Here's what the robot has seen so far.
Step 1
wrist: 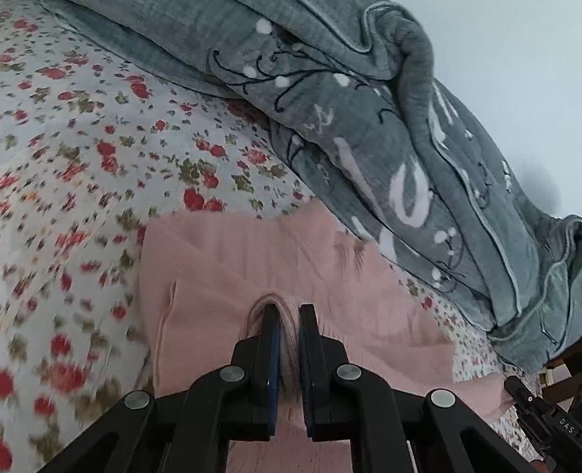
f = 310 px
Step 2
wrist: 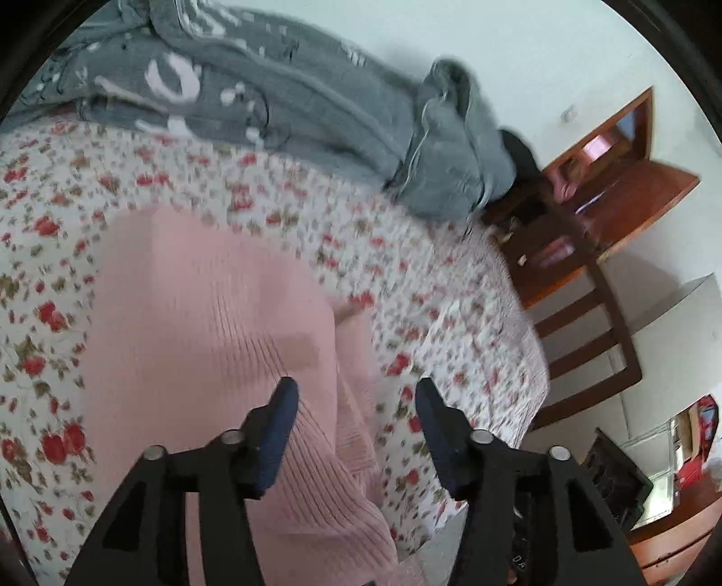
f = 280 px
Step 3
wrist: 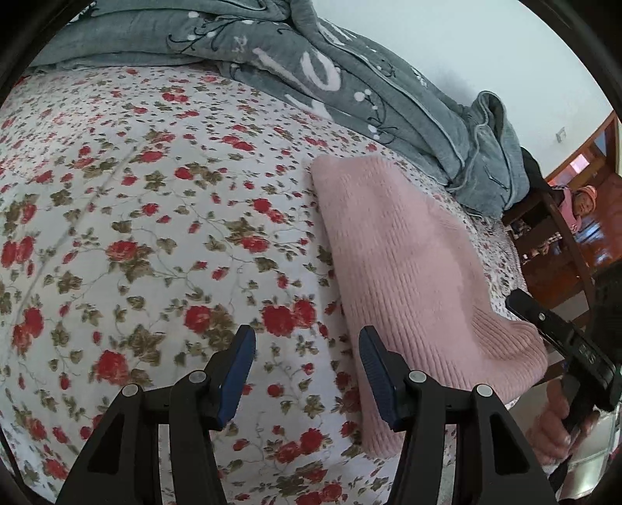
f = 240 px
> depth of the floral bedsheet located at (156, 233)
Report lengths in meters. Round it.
0.14
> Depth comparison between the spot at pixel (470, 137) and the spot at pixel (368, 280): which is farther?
spot at pixel (470, 137)
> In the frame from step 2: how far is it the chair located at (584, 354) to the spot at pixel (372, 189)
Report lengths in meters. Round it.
0.65
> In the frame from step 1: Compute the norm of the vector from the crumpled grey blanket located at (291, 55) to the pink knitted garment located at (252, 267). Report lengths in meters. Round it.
0.22
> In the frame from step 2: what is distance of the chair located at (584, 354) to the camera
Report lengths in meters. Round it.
0.52
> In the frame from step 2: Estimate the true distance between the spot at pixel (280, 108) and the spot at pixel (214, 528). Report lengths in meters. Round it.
0.47
